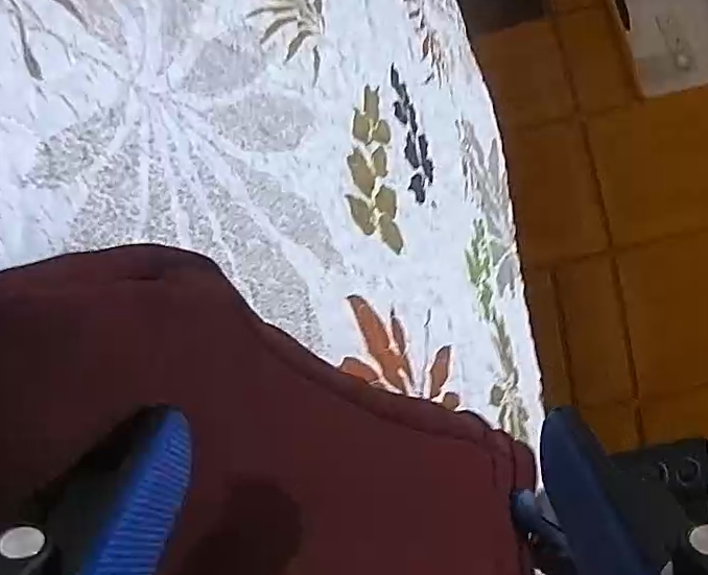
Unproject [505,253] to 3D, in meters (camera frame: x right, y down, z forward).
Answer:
(0.150, -0.033, 0.623)

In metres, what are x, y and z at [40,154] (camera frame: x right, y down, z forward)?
(-0.080, -0.033, 0.146)

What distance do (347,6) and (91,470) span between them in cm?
32.9

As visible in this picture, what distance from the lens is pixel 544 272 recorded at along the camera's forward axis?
154.0 cm

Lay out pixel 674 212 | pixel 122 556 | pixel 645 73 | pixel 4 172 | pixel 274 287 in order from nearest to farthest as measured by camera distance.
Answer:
pixel 122 556 < pixel 4 172 < pixel 274 287 < pixel 674 212 < pixel 645 73

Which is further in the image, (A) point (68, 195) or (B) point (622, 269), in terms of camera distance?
(B) point (622, 269)

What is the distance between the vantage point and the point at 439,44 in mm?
517

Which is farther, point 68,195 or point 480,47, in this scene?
point 480,47

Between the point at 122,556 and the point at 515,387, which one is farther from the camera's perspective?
the point at 515,387

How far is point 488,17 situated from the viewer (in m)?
1.710

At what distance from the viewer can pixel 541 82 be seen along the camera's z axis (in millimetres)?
1603

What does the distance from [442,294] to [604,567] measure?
1.066 ft

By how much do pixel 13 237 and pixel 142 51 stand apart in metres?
0.084

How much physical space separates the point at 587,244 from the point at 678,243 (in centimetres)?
22.9

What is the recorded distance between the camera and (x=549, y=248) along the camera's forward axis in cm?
154.3

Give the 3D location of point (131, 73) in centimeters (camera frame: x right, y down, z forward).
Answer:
(-7.0, -6.6, 18.3)

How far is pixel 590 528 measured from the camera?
0.089 meters

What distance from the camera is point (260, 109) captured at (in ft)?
0.825

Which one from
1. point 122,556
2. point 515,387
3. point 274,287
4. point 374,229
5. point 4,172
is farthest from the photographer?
point 515,387

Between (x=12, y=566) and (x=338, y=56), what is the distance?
1.009 feet

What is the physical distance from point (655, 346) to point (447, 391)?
3.985 feet

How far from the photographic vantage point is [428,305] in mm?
382

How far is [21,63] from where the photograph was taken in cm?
14.3
